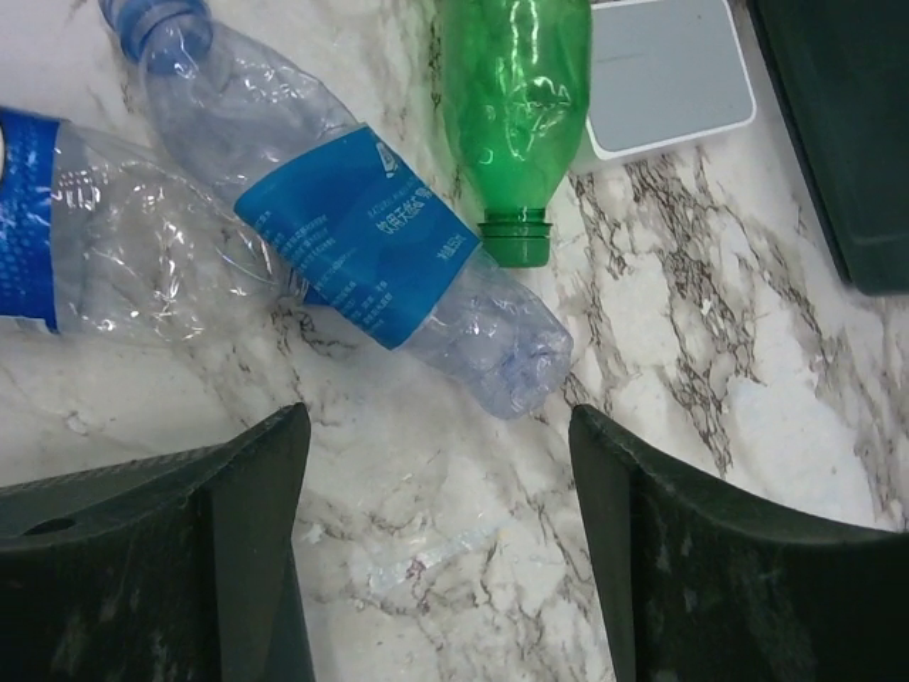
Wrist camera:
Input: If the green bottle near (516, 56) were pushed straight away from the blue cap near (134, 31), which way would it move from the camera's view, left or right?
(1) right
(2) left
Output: (1)
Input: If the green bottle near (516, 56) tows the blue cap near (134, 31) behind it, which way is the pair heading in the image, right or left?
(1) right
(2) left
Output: (1)
